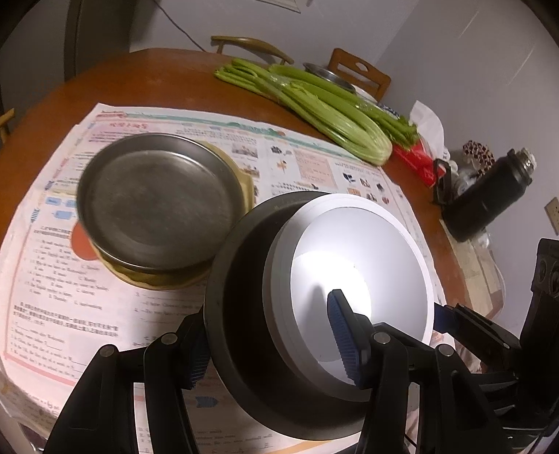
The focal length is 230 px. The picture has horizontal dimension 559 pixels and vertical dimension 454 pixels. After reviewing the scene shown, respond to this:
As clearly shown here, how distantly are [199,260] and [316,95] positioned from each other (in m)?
0.398

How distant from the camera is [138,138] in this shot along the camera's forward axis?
0.169 m

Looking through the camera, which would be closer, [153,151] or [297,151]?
[153,151]

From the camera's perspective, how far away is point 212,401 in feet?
0.395

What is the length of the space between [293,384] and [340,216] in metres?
0.092

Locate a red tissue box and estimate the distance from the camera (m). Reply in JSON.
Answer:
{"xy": [411, 158], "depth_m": 0.482}

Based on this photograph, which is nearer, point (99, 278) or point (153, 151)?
point (99, 278)

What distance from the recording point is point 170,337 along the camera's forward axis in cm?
7.3

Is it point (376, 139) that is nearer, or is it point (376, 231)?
point (376, 231)

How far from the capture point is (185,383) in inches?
2.36

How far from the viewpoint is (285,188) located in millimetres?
266

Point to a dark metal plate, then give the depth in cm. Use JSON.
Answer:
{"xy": [243, 315], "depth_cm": 9.2}

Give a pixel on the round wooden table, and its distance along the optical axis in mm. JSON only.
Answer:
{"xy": [137, 78], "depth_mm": 313}

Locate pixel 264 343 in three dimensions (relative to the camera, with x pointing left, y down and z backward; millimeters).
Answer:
(7, 51, -89)

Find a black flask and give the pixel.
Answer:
[484,198]

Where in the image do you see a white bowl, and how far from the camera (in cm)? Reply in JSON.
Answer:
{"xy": [360, 264], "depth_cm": 15.0}

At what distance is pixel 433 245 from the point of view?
354 mm

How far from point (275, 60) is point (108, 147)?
1345 mm

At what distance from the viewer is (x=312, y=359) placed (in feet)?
0.252

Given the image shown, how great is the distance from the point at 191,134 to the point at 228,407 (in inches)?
11.93

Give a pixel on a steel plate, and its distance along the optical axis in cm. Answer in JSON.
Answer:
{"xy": [156, 202], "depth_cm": 16.5}

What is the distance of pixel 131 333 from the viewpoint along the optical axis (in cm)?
12.5

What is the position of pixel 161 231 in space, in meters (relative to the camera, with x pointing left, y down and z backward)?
(0.089, 0.002, -0.154)
